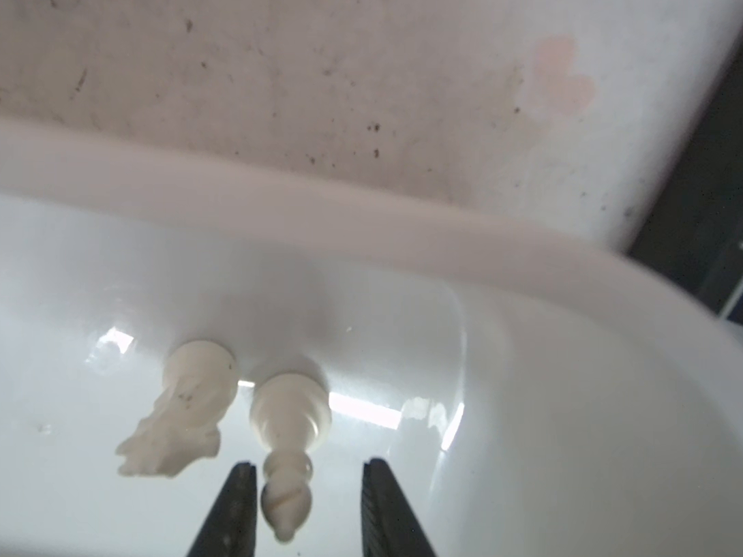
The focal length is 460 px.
What vertical correction in the tool frame aligns the tool tip with the white knight at pixel [180, 423]? Roughly is fine. Write numbers in words.
up by thirteen millimetres
If the gripper were to line up with the white knight at pixel [180, 423], would it shift left or right?
left
How far is the white bishop at pixel [285, 497] laterally from where the fingertips are? Roughly is fine. Write numbers in words.
left by four millimetres
